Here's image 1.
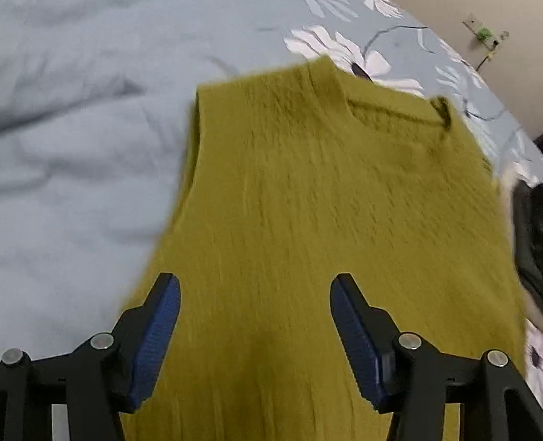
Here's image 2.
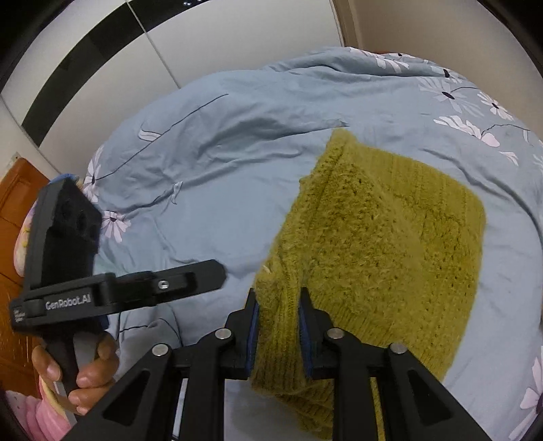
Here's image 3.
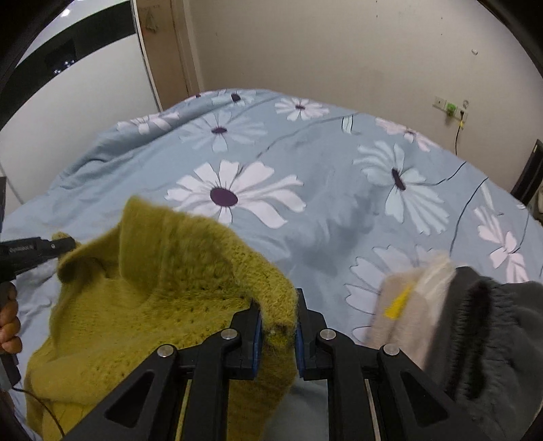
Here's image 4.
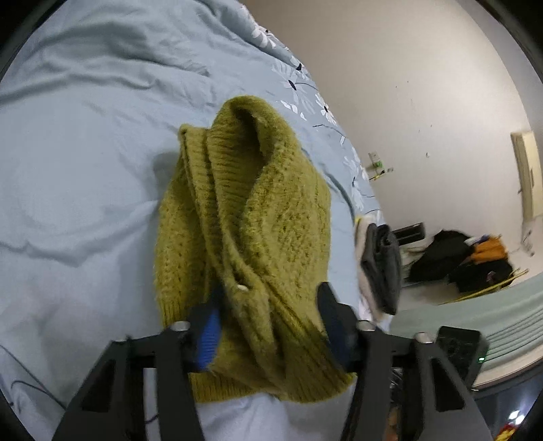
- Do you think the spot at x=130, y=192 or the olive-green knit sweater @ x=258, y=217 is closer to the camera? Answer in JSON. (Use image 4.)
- {"answer": "olive-green knit sweater @ x=258, y=217"}
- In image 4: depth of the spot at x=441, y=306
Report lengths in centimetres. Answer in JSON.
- {"answer_cm": 110.1}
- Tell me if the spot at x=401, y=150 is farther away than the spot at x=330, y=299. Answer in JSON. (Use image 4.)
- {"answer": true}
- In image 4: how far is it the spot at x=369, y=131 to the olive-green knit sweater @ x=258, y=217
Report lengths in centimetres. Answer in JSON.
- {"answer_cm": 189.0}
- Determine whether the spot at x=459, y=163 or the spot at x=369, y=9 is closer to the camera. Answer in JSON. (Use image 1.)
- {"answer": "spot at x=459, y=163"}
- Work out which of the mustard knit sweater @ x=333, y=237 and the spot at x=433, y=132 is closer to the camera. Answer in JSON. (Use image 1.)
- {"answer": "mustard knit sweater @ x=333, y=237"}
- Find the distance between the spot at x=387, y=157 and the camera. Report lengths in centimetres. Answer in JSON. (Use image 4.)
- {"answer_cm": 155.9}
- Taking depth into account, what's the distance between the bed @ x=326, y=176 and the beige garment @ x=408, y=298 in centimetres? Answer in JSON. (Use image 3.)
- {"answer_cm": 21.3}
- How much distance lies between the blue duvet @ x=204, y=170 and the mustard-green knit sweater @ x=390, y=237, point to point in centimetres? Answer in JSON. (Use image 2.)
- {"answer_cm": 40.8}
